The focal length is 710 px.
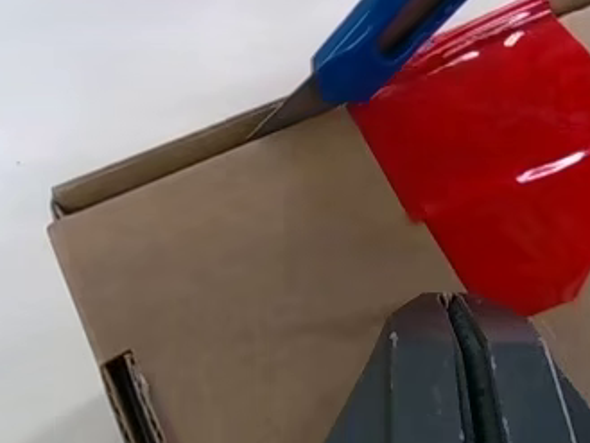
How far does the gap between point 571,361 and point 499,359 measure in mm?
31

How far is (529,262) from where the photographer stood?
108 mm

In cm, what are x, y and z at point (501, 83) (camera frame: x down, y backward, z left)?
(-2.6, -13.0, -3.8)

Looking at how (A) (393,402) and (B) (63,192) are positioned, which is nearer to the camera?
(A) (393,402)

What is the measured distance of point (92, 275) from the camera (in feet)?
0.376

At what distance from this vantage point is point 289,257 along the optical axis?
112mm

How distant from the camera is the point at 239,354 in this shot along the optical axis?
104 millimetres

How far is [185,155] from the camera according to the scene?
127mm

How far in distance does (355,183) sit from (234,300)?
0.029m

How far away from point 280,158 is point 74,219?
0.035 metres

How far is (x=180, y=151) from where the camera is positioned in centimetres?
12.8

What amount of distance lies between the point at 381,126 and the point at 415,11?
0.021 m

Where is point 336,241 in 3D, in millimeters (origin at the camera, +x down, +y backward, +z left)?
(3, -113, -7)

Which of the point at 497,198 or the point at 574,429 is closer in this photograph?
the point at 574,429

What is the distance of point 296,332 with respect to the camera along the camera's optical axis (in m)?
0.105

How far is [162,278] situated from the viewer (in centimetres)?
11.2

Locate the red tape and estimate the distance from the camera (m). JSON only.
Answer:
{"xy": [522, 169], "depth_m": 0.119}
